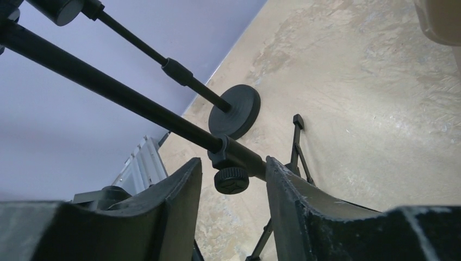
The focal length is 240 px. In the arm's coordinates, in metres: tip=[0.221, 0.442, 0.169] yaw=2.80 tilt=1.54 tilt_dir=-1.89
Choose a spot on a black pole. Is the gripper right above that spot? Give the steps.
Black pole: pixel (19, 40)
Going straight down, the gripper lands at: (234, 177)
Error right in the image: about -0.007 m
Error up in the image: about 0.009 m
Image right, in the arm's axes = (cos(yaw), sin(yaw)) = (cos(2.80), sin(2.80)) = (-0.942, 0.335)
Image up, in the arm's axes = (-sin(yaw), cos(yaw)) = (-0.335, -0.942)
Move = error right * image right + error up * image up = -0.007 * (-0.942, 0.335) + 0.009 * (-0.335, -0.942) = (0.004, -0.011) m
Goal = tip + move = (0.221, 0.442) + (0.004, -0.011) = (0.225, 0.431) m
Length of the move = sqrt(0.004^2 + (-0.011)^2) = 0.012 m
Lined up (within 0.02 m)? 0.012 < 0.02, so yes
